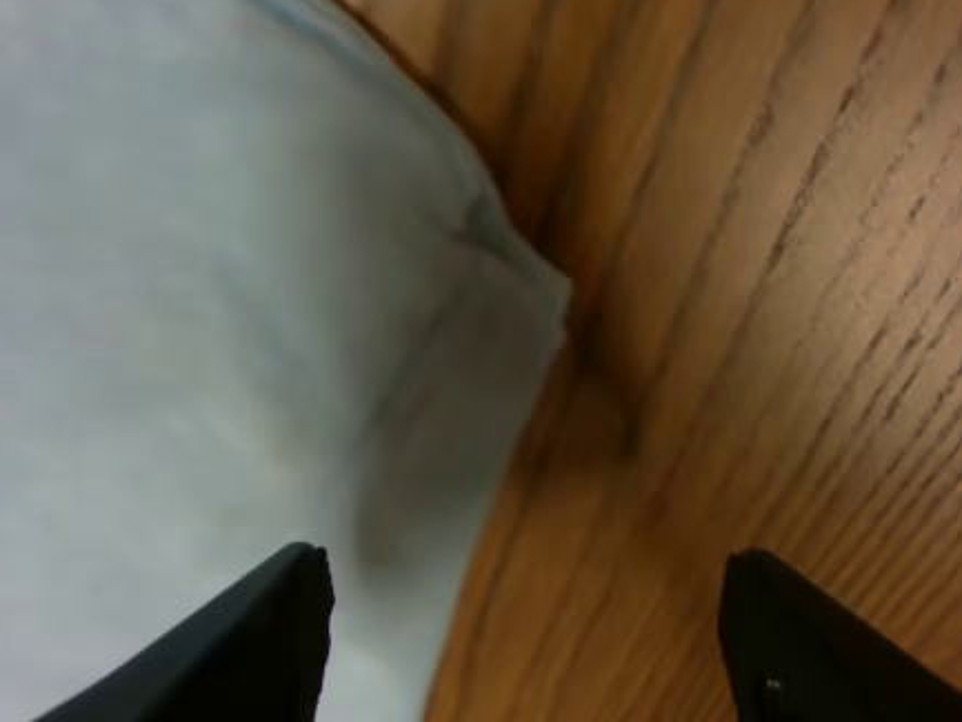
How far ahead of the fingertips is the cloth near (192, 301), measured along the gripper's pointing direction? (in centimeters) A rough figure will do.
approx. 3 cm
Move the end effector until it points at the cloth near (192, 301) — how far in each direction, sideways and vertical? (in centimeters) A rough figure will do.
5 cm left, then 3 cm up
